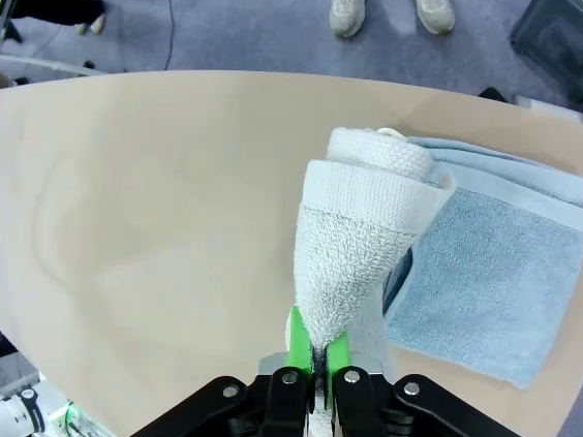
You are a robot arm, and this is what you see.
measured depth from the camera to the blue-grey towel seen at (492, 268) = 0.277 meters
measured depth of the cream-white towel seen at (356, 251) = 0.118 meters
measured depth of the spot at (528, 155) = 0.279 meters
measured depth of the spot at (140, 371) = 0.488 meters
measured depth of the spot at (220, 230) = 0.409 meters
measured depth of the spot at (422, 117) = 0.317 meters
